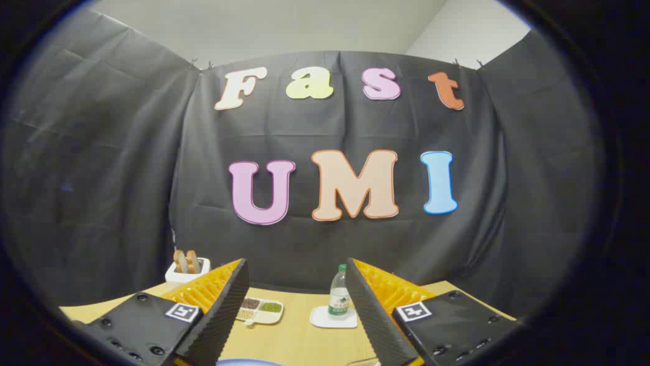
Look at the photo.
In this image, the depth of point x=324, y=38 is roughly 1.576 m.
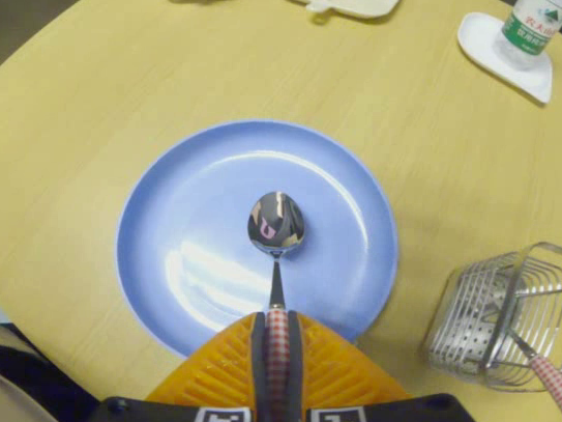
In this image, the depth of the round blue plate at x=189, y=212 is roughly 0.269 m.
